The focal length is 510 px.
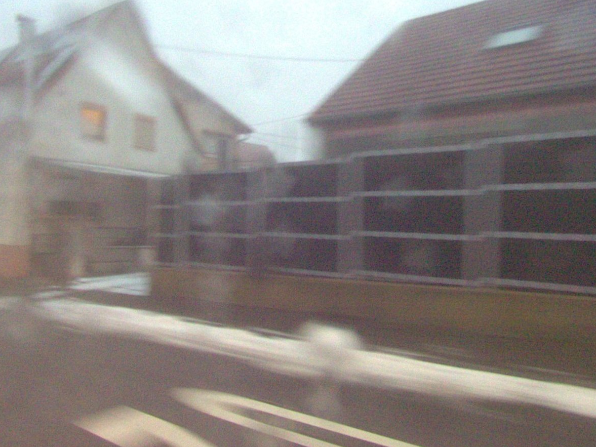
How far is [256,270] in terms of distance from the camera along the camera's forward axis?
345 inches

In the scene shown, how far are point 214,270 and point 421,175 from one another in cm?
410

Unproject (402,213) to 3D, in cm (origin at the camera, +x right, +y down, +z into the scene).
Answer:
(144, -14, 727)

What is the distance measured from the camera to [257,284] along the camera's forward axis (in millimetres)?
8628

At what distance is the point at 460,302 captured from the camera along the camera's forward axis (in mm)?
6718

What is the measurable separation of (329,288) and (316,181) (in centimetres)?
165

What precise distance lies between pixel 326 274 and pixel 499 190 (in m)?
2.75

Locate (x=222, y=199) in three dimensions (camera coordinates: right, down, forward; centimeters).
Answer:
(-140, -42, 922)

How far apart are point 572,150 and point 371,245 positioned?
272 cm

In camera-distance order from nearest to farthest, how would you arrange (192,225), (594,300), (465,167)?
(594,300), (465,167), (192,225)

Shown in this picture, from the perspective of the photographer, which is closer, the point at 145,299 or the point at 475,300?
the point at 475,300

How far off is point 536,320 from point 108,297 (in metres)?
8.08

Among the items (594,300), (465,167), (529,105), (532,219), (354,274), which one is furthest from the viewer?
(529,105)

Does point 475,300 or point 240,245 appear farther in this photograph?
point 240,245

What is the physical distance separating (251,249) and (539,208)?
4508 millimetres

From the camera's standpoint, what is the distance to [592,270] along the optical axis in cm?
600

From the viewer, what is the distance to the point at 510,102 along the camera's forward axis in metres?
11.6

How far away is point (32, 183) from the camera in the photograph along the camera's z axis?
15.1m

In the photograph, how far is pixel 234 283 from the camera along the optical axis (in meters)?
8.91

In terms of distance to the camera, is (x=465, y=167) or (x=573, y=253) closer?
(x=573, y=253)

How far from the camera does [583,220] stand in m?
6.08

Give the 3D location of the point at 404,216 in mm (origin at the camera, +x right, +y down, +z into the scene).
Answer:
(1470, -93, 7242)

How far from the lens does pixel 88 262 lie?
1351 cm
